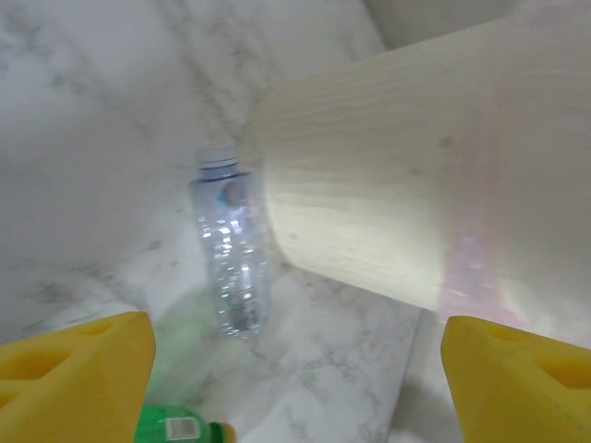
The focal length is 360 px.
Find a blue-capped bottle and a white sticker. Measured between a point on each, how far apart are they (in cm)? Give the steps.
Blue-capped bottle: at (226, 196), depth ≈ 31.0 cm
White sticker: at (179, 428), depth ≈ 28.8 cm
Difference in the image plane ≈ 19.1 cm
Depth difference = 31.0 − 28.8 = 2.2 cm
Distance = √(difference in the image plane² + depth difference²) = √(19.1² + 2.2²) = 19.2 cm
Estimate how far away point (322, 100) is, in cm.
30.4
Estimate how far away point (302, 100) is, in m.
0.326
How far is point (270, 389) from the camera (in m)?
0.442
